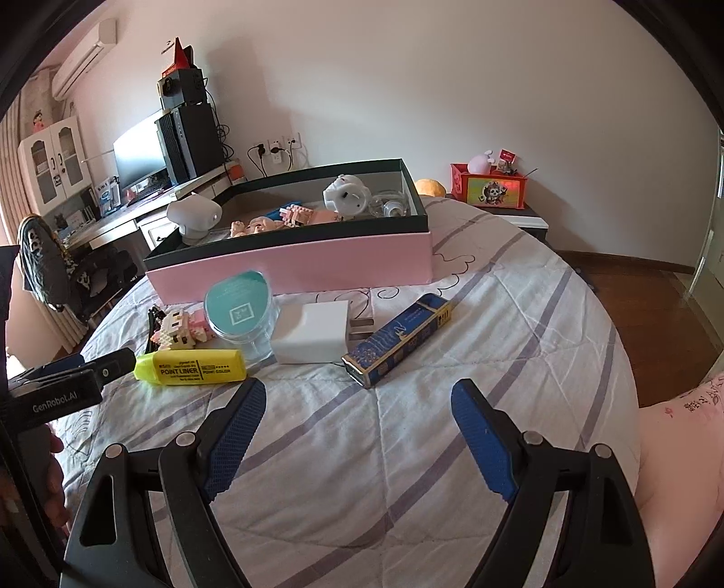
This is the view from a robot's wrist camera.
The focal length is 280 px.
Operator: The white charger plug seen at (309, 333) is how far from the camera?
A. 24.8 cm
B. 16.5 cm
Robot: B. 16.5 cm
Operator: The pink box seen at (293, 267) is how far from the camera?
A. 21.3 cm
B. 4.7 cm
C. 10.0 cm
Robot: A. 21.3 cm
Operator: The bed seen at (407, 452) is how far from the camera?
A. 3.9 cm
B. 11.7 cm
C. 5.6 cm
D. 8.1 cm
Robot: B. 11.7 cm
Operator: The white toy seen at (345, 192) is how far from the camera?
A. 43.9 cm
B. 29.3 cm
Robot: B. 29.3 cm
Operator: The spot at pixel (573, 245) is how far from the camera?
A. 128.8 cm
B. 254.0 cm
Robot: A. 128.8 cm
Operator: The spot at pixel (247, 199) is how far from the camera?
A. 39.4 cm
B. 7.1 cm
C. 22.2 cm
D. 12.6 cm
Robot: A. 39.4 cm
